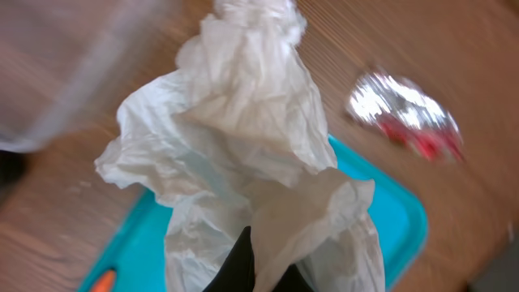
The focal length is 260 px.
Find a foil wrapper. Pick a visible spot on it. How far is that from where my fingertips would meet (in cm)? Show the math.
Where the fingertips would meet: at (258, 240), depth ~ 9.5 cm
Foil wrapper: at (390, 105), depth ~ 30.3 cm
Ahead = object depth - fingertip depth = 30.3 - 9.5 = 20.8 cm
Right of the fingertips ~ 15.1 cm
Down from the fingertips ~ -8.1 cm
Total distance = sqrt(ahead**2 + right**2 + down**2) = sqrt(20.8**2 + 15.1**2 + (-8.1)**2) = 26.9 cm
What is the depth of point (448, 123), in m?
0.31
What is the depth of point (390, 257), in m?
0.32
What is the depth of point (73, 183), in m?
0.28
